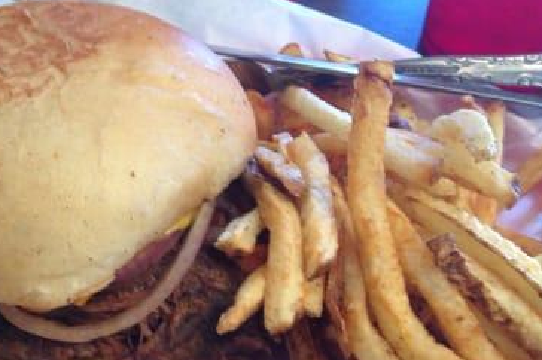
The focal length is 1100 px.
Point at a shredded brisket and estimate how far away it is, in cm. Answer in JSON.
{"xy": [134, 350], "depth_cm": 31.1}
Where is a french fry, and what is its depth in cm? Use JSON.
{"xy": [460, 319], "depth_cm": 27.9}
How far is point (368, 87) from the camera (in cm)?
29.2
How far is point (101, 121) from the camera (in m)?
0.291
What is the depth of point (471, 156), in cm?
29.0
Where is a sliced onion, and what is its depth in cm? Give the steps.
Location: (127, 314)
Opposite edges: (40, 336), (212, 216)
Apparent size = sqrt((212 - 40)**2 + (336 - 216)**2) = 210 px
Real size ~ 5.8 cm
Distance = focal length * real size / apparent size = 1100 * 5.8 / 210 = 30.4 cm
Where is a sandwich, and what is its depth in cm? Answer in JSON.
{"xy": [51, 209], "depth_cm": 28.2}
